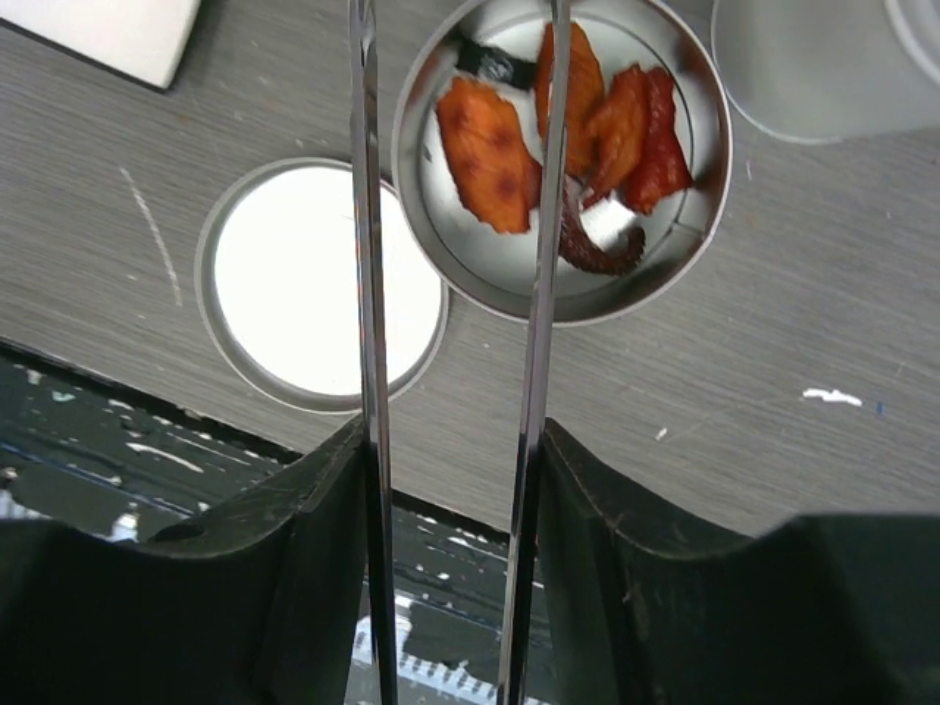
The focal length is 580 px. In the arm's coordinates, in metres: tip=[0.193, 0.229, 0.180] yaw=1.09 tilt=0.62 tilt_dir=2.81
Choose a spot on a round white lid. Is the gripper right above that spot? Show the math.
Round white lid: pixel (279, 253)
Where the gripper would land: (491, 309)
Gap right in the image: about -0.116 m
Gap up in the image: about 0.031 m
Image right, in the arm's axes = (cos(yaw), sin(yaw)) = (cos(1.09), sin(1.09)) = (0.462, 0.887)
Image up, in the arm's axes = (-sin(yaw), cos(yaw)) = (-0.887, 0.462)
Move = gap right * image right + gap up * image up = -0.116 * (0.462, 0.887) + 0.031 * (-0.887, 0.462) = (-0.081, -0.089) m
Goal = tip + move = (0.193, 0.229) + (-0.081, -0.089) = (0.112, 0.140) m
Distance to move = sqrt((-0.081)^2 + (-0.089)^2) = 0.120 m
Lined up (within 0.02 m)? 0.120 >= 0.02, so no
